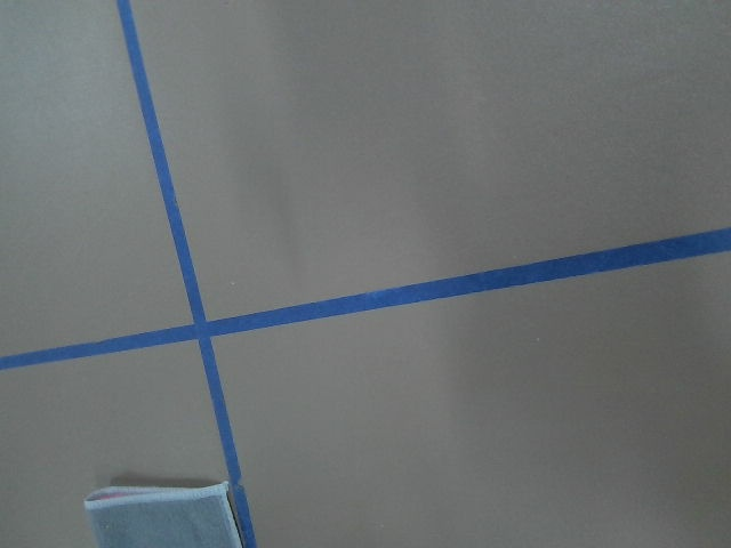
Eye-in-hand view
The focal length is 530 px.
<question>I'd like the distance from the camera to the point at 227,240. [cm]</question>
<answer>32.9 cm</answer>
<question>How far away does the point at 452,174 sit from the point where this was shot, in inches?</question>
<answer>10.8 in</answer>
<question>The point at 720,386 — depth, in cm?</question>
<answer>24.0 cm</answer>
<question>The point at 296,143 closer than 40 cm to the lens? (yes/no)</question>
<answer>Yes</answer>
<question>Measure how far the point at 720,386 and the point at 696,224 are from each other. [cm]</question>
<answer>7.5 cm</answer>
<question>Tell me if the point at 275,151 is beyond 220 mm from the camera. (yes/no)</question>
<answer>Yes</answer>
